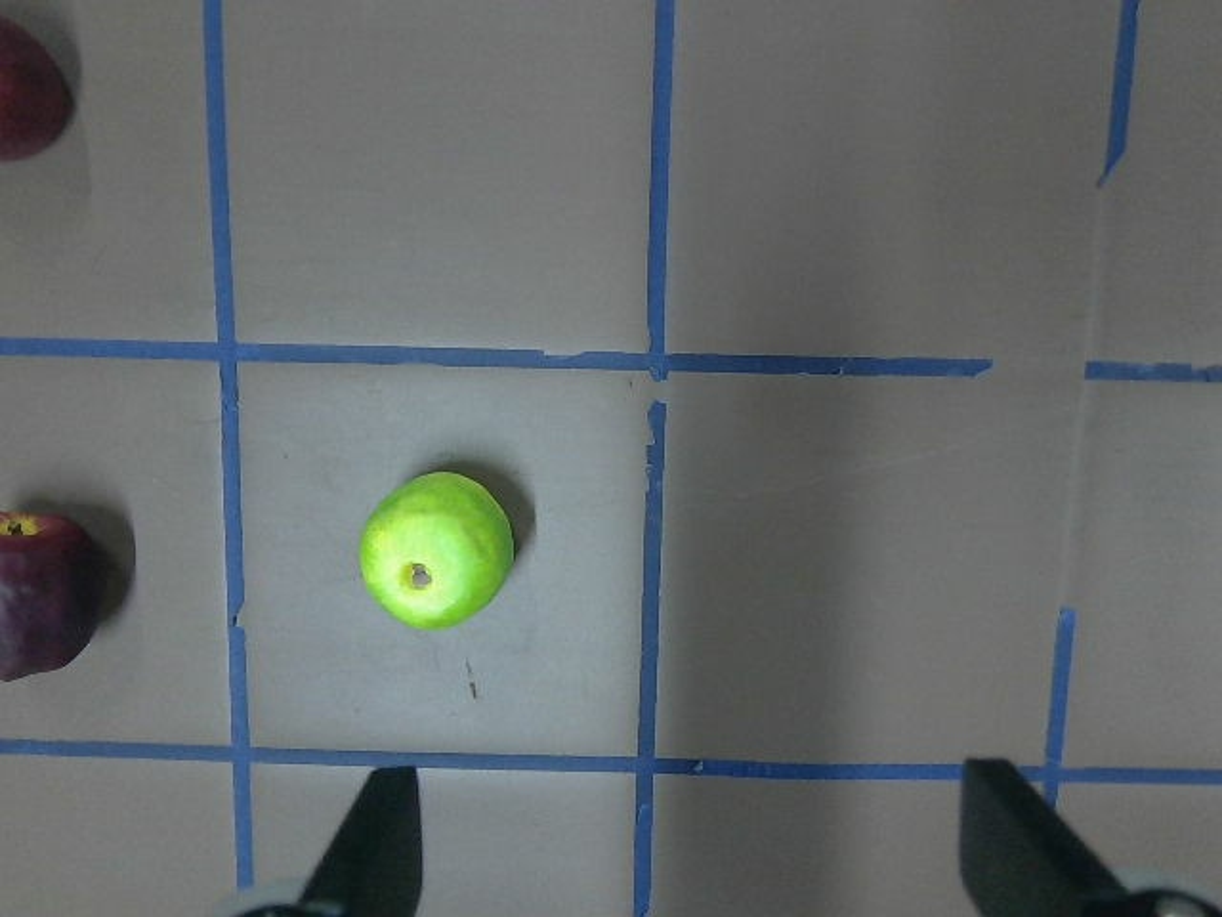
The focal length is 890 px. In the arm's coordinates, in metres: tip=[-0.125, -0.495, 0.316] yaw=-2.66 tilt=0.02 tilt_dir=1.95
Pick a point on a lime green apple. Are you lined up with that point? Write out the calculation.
Lime green apple: pixel (440, 539)
Spot straight below the gripper: (643, 484)
Error right in the image: about -0.103 m
Error up in the image: about -0.016 m
Image right, in the arm's axes = (cos(yaw), sin(yaw)) = (cos(-2.66), sin(-2.66)) = (-0.886, -0.463)
Image up, in the arm's axes = (-sin(yaw), cos(yaw)) = (0.463, -0.886)
Move = error right * image right + error up * image up = -0.103 * (-0.886, -0.463) + (-0.016) * (0.463, -0.886) = (0.084, 0.062) m
Goal = tip + move = (-0.125, -0.495) + (0.084, 0.062) = (-0.041, -0.433) m
Distance to move = sqrt(0.084^2 + 0.062^2) = 0.104 m
Lined up (within 0.02 m)? 0.104 >= 0.02, so no
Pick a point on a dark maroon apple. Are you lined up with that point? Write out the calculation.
Dark maroon apple: pixel (52, 577)
Spot straight below the gripper: (643, 484)
Error right in the image: about -0.311 m
Error up in the image: about -0.036 m
Image right, in the arm's axes = (cos(yaw), sin(yaw)) = (cos(-2.66), sin(-2.66)) = (-0.886, -0.463)
Image up, in the arm's axes = (-sin(yaw), cos(yaw)) = (0.463, -0.886)
Move = error right * image right + error up * image up = -0.311 * (-0.886, -0.463) + (-0.036) * (0.463, -0.886) = (0.259, 0.176) m
Goal = tip + move = (-0.125, -0.495) + (0.259, 0.176) = (0.134, -0.319) m
Distance to move = sqrt(0.259^2 + 0.176^2) = 0.313 m
Lined up (within 0.02 m)? 0.313 >= 0.02, so no
